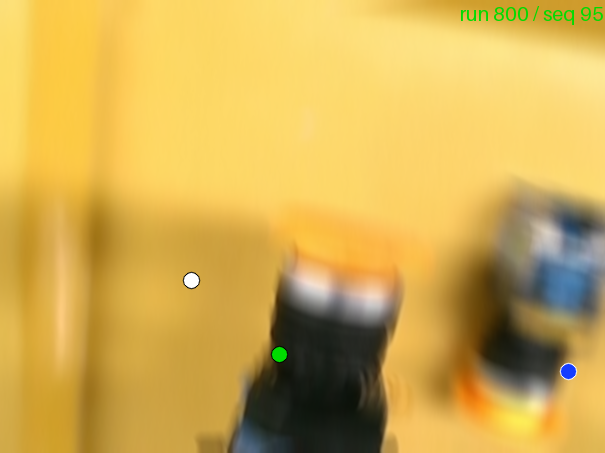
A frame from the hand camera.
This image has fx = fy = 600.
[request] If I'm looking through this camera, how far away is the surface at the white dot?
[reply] 21.9 centimeters
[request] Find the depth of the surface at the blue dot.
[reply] 22.4 centimeters
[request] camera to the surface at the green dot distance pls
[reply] 13.9 centimeters
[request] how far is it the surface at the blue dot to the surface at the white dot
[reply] 14.8 centimeters
